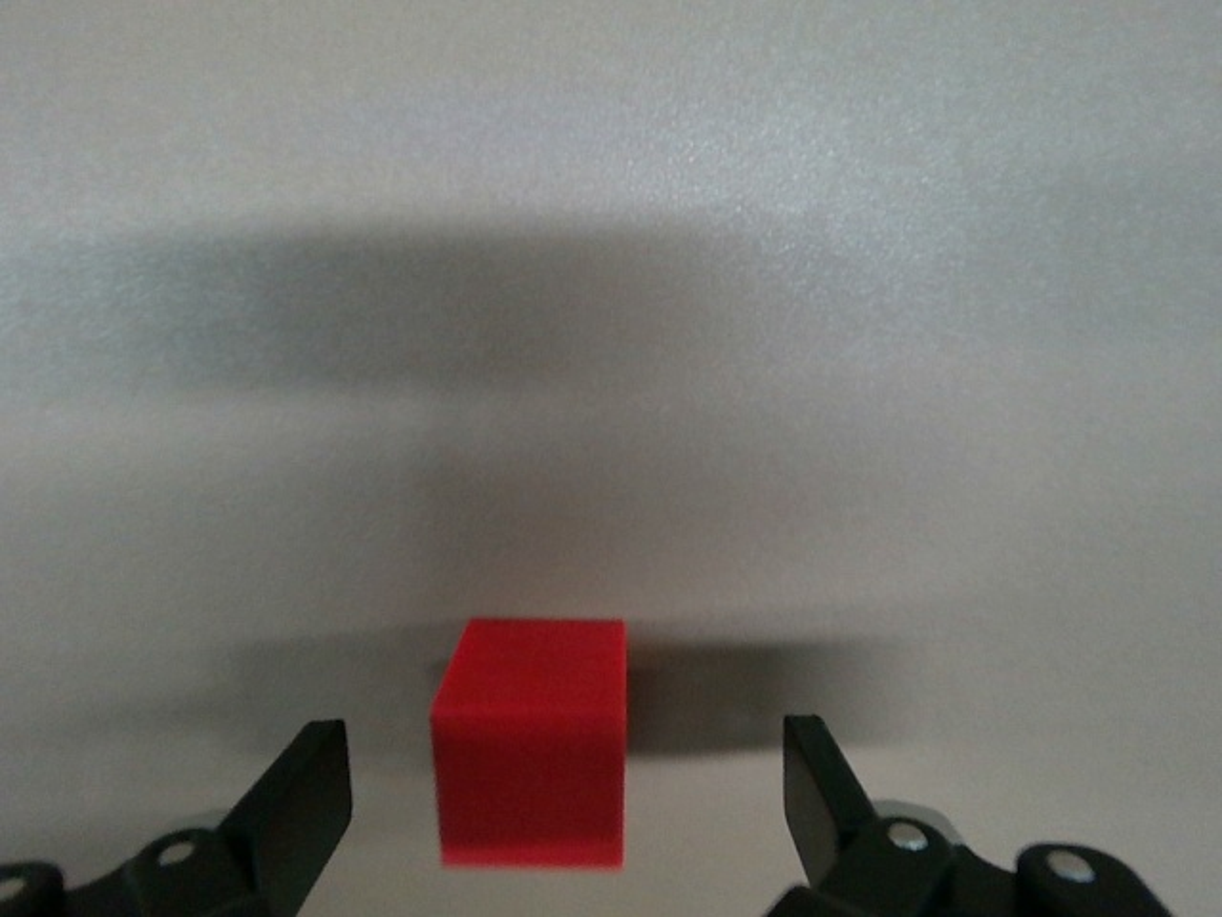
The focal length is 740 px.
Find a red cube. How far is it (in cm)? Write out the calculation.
Pixel: (527, 717)
Opposite edges: (528, 619), (528, 866)
Apparent span = 866 - 619 = 247 px
Real span ~ 4.7 cm
Distance = focal length * real span / apparent span = 740 * 4.7 / 247 = 14.1 cm
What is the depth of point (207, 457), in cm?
15.2
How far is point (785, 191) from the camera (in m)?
0.137
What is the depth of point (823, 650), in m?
0.162
